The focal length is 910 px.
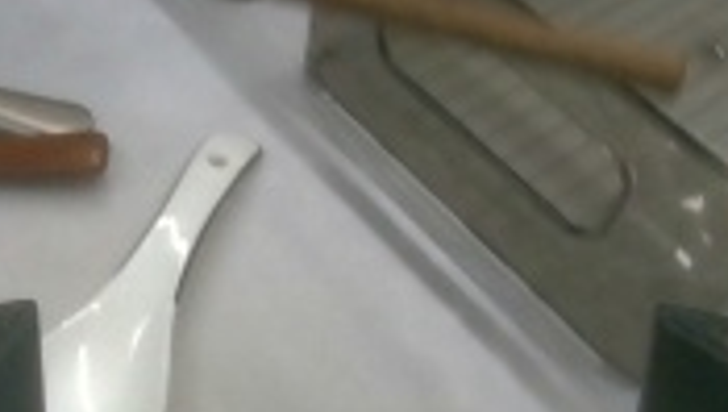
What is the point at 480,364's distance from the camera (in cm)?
24.6

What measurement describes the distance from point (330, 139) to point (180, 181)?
0.06 m

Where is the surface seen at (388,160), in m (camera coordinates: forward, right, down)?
(0.286, 0.007, -0.014)

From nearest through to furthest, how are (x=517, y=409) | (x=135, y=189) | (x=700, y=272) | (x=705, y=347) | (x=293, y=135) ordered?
(x=705, y=347) → (x=700, y=272) → (x=517, y=409) → (x=135, y=189) → (x=293, y=135)

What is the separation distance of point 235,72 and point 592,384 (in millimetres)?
148

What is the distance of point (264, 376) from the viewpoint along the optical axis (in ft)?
0.76

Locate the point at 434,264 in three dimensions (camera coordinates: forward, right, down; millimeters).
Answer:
(265, 20, 17)

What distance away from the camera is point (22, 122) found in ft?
0.87

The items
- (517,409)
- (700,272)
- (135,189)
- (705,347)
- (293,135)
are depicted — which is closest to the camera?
(705,347)

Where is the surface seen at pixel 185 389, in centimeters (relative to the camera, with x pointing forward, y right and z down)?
(22.6, -4.6, 4.7)

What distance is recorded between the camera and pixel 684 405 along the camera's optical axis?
0.309 feet

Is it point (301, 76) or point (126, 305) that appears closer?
point (126, 305)

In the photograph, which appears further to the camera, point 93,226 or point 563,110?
point 93,226

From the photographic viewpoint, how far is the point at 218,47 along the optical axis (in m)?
0.31

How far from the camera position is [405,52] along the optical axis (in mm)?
259

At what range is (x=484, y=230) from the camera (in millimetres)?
266

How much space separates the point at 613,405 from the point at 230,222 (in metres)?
0.12

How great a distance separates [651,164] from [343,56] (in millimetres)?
108

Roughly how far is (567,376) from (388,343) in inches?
1.92

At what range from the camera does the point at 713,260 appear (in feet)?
0.68

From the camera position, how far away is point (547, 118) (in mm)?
228

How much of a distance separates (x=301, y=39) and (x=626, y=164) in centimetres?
13.9

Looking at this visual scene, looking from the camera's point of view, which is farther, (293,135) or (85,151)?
(293,135)
